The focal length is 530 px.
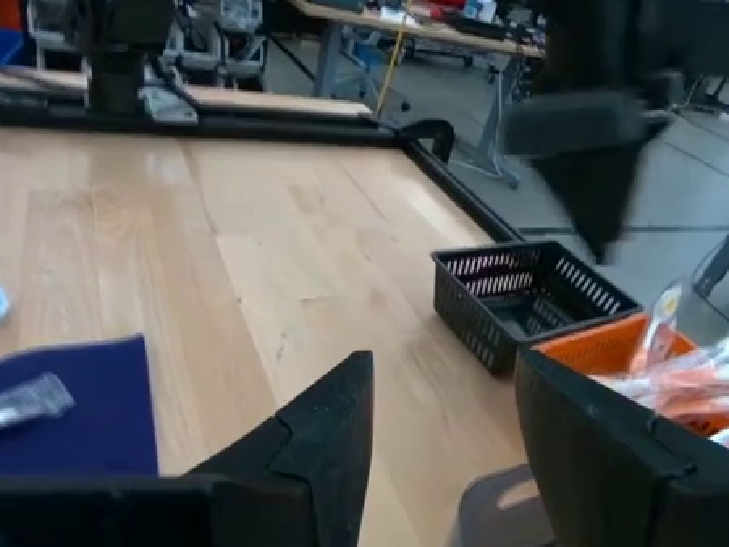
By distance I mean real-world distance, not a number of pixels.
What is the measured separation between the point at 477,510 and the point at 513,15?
3.044m

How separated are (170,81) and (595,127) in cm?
57.1

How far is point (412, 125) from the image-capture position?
745 millimetres

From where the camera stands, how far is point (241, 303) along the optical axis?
1.324 ft

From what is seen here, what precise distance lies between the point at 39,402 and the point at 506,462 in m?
0.277

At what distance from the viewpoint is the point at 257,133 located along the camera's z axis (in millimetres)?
659

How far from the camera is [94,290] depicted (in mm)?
381

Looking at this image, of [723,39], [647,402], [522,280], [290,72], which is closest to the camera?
[723,39]

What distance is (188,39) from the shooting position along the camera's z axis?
6.822 ft

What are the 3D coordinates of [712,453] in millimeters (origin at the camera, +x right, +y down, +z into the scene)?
(42, 22, 61)

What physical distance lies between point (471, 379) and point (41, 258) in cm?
33.2

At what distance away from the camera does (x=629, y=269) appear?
2.489m

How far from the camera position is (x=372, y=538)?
10.69 inches

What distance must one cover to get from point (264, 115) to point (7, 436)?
50.7 cm

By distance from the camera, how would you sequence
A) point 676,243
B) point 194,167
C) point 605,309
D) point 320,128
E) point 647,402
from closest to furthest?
point 647,402 → point 605,309 → point 194,167 → point 320,128 → point 676,243

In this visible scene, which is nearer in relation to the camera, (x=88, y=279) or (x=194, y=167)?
(x=88, y=279)

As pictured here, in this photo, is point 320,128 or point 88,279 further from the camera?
point 320,128

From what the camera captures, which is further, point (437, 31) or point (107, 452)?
point (437, 31)

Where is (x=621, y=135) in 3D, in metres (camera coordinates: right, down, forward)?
(0.102, -0.055, 0.203)

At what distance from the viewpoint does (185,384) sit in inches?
12.98

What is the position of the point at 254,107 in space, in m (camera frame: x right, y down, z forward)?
(-0.145, -0.221, 0.709)

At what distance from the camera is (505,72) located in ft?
9.895

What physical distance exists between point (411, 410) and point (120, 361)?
18.8 cm
